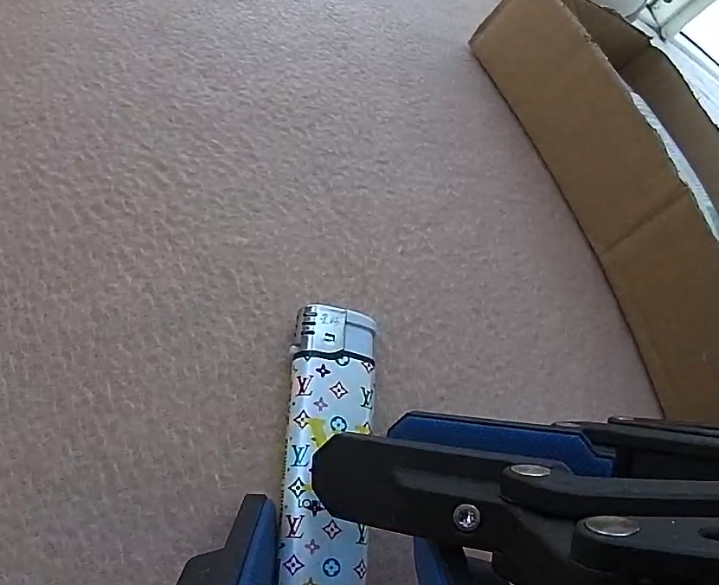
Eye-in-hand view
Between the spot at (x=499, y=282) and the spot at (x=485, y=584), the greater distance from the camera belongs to the spot at (x=499, y=282).
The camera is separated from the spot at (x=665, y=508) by 0.064 meters.
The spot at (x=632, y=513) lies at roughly 0.065 meters from the camera.
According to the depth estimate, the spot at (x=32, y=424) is 0.104 meters from the camera.
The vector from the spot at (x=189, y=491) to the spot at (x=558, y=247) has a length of 0.191 meters.
